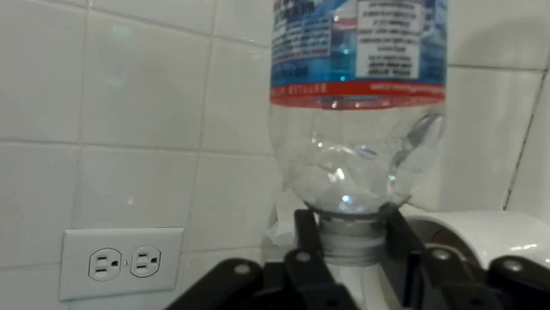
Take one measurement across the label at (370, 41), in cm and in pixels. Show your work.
Actual size: about 5.9 cm
Opposite edges: (272, 41), (446, 41)
Apparent size = 446 - 272 = 174 px
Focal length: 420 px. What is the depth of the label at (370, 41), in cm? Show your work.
Distance from the camera = focal length * actual size / apparent size = 420 * 5.9 / 174 = 14.2 cm
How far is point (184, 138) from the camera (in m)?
0.40
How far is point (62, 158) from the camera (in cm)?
35.0
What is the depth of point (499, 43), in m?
0.28
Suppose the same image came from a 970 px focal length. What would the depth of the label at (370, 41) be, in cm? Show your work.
Distance from the camera = focal length * actual size / apparent size = 970 * 5.9 / 174 = 32.9 cm
